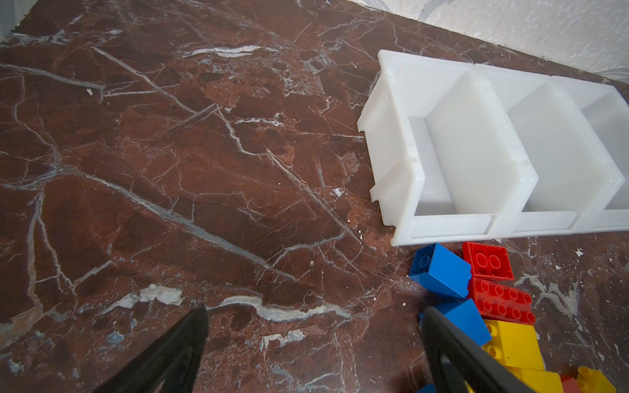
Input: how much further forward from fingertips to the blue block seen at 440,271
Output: 9.0 centimetres
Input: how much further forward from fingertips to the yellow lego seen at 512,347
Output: 5.3 centimetres
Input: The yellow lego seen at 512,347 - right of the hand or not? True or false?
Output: true
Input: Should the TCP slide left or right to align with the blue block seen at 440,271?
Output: right
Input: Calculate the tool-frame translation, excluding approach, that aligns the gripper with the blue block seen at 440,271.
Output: 11.9 centimetres to the right / 6.2 centimetres down
